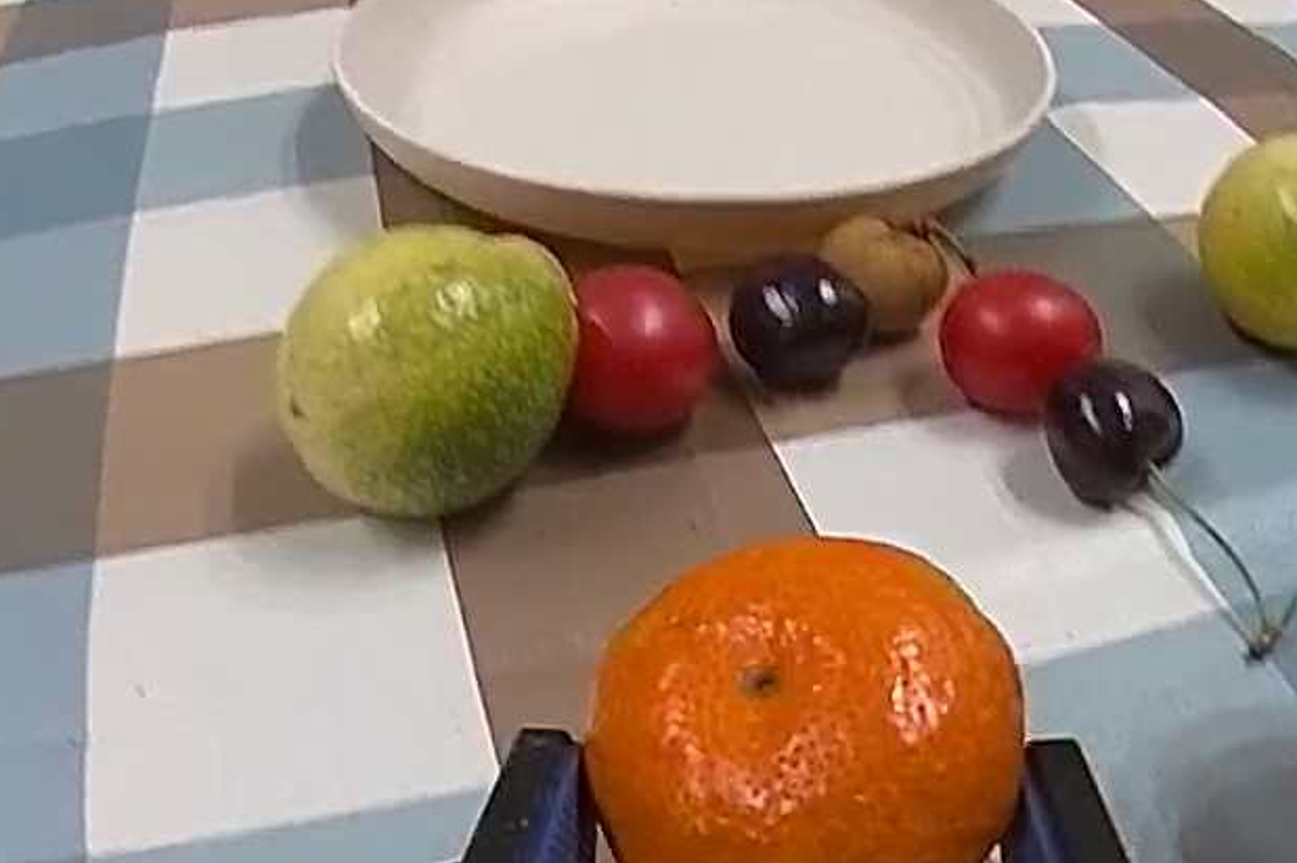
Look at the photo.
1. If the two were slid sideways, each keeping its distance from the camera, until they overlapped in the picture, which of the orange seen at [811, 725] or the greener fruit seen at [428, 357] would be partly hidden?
The greener fruit
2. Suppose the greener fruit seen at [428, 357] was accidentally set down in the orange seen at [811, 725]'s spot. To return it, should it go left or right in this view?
Left
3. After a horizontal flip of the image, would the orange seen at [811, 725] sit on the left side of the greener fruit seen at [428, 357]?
Yes
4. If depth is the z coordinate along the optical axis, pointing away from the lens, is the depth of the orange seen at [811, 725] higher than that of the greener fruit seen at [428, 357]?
No
